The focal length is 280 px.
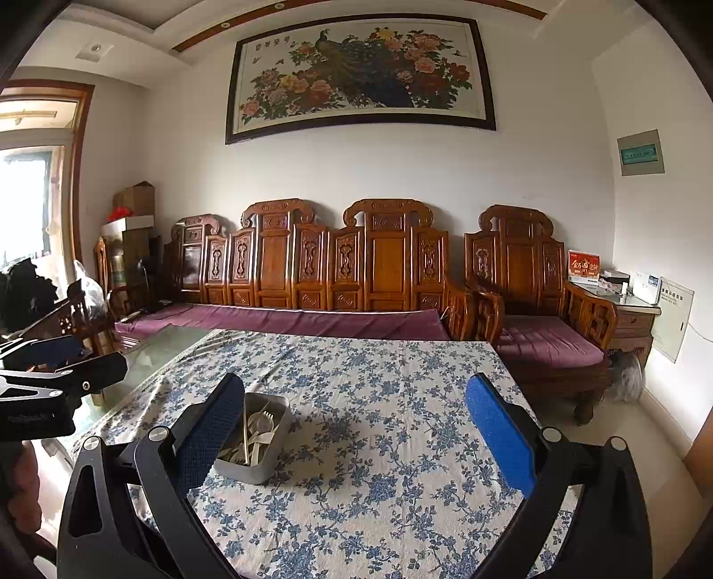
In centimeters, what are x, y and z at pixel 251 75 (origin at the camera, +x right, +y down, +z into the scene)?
(-74.3, -162.2, 136.5)

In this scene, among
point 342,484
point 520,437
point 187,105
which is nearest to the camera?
point 520,437

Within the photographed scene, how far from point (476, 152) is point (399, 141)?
1.550 feet

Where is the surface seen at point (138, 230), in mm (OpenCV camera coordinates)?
(-1678, -542, 1591)

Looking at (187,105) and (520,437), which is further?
(187,105)

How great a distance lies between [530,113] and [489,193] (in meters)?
0.698

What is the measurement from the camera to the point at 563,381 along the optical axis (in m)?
0.888

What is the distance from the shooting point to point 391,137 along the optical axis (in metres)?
1.424

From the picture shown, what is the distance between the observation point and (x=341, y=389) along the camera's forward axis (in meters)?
0.665

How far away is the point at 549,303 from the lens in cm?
136.5

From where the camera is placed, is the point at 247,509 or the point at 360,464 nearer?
the point at 247,509

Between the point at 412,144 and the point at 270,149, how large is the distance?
908 mm

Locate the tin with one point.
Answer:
(256, 463)

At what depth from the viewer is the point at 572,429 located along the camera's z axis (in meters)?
0.926

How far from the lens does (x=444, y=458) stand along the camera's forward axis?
0.431 m

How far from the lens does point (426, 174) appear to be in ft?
4.774

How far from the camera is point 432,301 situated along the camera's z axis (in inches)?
59.44

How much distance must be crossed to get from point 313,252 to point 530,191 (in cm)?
141.5
